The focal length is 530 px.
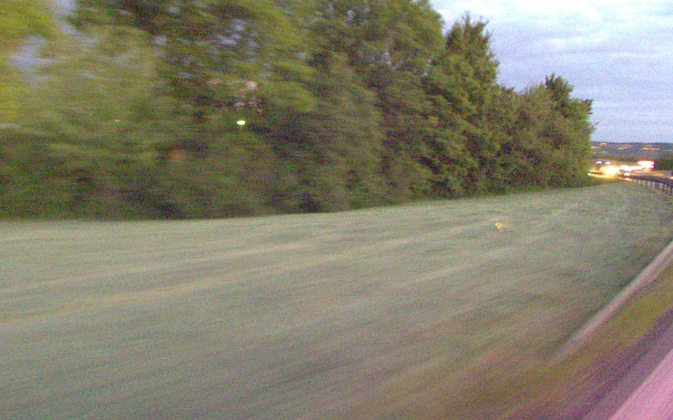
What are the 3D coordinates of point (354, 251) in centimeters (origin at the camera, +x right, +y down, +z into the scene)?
(30, 67, 917)

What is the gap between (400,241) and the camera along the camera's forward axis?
1043 centimetres

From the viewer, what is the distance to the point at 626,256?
9049 millimetres

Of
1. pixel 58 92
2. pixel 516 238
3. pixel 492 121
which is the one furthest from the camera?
pixel 492 121

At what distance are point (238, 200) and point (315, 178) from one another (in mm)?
3279

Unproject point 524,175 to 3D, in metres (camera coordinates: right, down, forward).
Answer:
(12.83, -2.33, 37.38)

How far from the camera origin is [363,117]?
2397 cm

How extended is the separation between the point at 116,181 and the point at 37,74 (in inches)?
204

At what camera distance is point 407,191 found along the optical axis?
26.0 meters

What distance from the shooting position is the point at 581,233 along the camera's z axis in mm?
12157

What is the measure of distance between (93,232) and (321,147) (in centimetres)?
1030

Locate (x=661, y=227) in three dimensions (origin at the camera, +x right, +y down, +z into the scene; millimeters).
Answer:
(7731, 385, 13338)

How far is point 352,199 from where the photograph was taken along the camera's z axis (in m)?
21.5

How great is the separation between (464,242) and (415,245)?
3.12ft

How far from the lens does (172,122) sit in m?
18.1

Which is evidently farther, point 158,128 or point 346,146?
point 346,146

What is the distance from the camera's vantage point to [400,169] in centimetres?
2544

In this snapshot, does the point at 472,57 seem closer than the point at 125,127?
No

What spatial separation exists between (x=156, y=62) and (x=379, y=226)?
1478 centimetres

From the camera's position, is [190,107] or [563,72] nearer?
[190,107]

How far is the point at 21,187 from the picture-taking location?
52.5 ft

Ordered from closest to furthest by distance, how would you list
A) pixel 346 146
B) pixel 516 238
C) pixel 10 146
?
pixel 516 238
pixel 10 146
pixel 346 146

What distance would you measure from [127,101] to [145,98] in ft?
5.77
